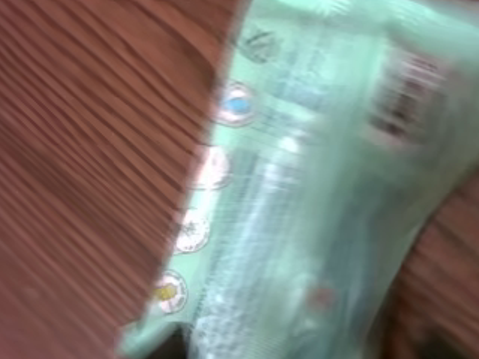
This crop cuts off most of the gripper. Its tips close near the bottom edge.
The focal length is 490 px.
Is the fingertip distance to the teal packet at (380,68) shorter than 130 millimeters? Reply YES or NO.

YES

